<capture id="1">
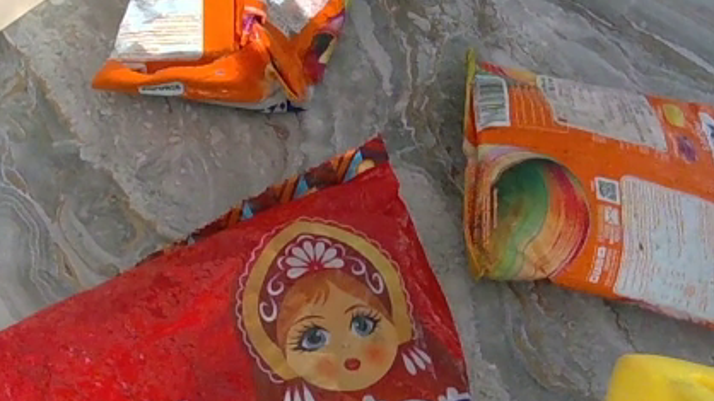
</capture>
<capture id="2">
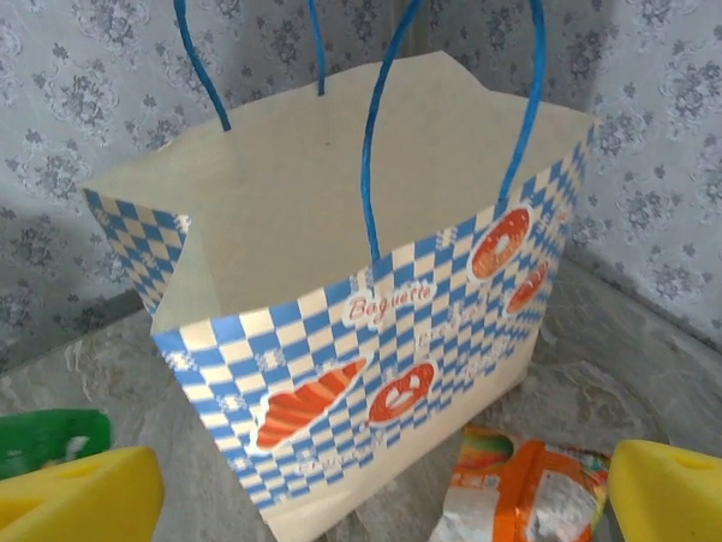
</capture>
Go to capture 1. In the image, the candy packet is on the right.
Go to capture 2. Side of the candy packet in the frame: right.
